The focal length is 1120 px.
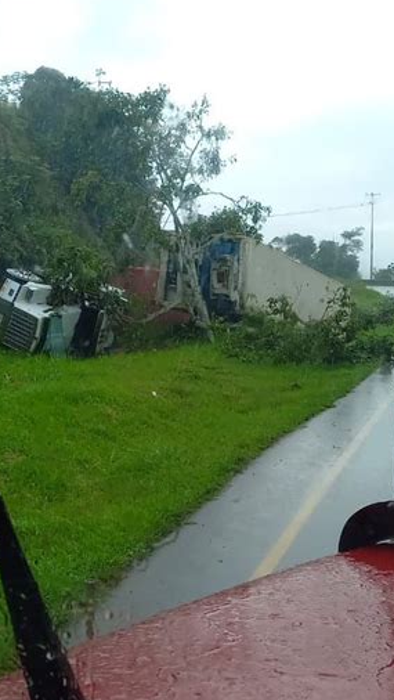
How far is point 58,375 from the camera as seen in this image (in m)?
9.50

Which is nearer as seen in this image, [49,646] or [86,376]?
[49,646]

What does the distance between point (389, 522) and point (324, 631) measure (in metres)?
1.17

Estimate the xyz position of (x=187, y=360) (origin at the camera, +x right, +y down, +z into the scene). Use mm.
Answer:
(-154, 167, 17803)

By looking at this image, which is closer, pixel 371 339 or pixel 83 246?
pixel 83 246

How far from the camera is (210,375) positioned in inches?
675

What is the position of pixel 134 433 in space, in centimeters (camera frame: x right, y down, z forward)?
(-67, 90, 1201)

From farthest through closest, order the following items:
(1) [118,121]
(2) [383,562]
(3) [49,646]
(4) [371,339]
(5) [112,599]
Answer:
(4) [371,339] → (5) [112,599] → (1) [118,121] → (2) [383,562] → (3) [49,646]

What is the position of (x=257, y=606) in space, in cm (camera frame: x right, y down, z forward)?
(17, 73, 315)

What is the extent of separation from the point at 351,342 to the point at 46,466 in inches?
639

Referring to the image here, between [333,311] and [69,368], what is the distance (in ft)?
50.5

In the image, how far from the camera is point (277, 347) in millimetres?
23488

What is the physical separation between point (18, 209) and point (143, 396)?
29.2 ft

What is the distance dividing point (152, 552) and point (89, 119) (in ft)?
12.8

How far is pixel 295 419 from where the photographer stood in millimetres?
16176

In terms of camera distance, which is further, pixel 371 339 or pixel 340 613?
pixel 371 339

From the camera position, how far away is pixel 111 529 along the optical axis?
27.6 feet

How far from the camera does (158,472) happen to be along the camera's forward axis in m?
10.9

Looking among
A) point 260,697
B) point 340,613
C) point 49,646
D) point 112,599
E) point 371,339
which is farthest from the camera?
point 371,339

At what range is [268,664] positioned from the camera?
2.62 m

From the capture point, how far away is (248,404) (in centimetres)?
1696

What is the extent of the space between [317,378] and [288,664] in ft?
64.5

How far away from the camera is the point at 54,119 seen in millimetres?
4983
